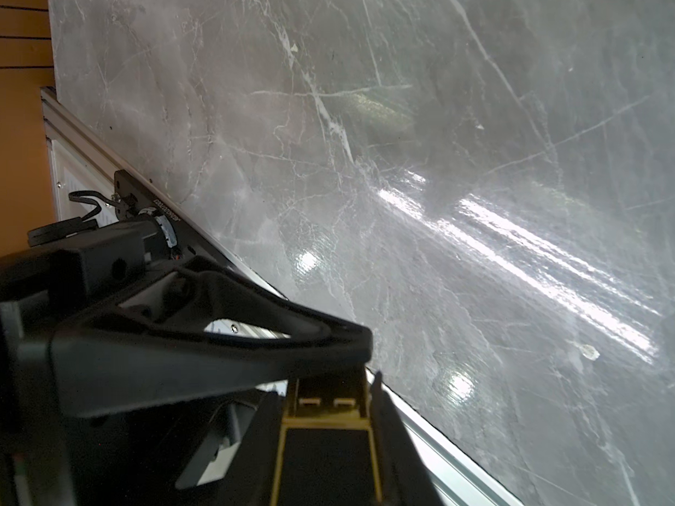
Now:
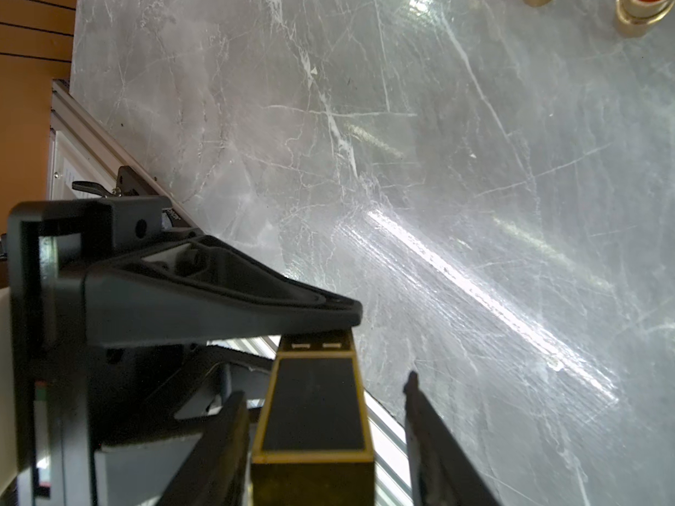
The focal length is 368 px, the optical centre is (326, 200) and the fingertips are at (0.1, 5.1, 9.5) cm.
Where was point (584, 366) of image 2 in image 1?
[625, 355]
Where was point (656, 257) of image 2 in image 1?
out of view
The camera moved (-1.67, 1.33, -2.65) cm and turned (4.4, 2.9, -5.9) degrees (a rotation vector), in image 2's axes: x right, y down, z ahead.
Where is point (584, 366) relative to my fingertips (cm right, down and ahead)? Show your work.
In image 1: (625, 355)
Lens distortion: small
Corrected for the turn = (625, 355) rotated by (-4.4, -2.9, 5.9) degrees = (587, 412)
Disparity in y = 412 - 366 = 46 px
Pixels from centre = 412 - 200 = 212 px
Depth = (focal length * move down - pixels from centre * move ahead) / disparity = (368 * 1.33 - 212 * (-2.65)) / 46 = (489.44 - (-561.8)) / 46 = 1051.24 / 46 = 22.9 cm
Right of the camera ≈ 16.1 cm
Down from the camera ≈ 9.6 cm
Offset = (right, down, depth) - fingertips = (16.1, 9.6, 22.9) - (0.1, 5.1, 9.5) = (16.0, 4.5, 13.4) cm
Between the fingers? no
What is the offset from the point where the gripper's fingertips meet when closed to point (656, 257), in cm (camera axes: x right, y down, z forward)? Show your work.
In image 1: out of view, so can't triangulate
Depth by eye ≈ 19.3 cm
Right of the camera ≈ 17.4 cm
Down from the camera ≈ 2.8 cm
Offset = (right, down, depth) - fingertips = (17.4, 2.8, 19.3) - (0.1, 5.1, 9.5) = (17.3, -2.3, 9.8) cm
Between the fingers? no
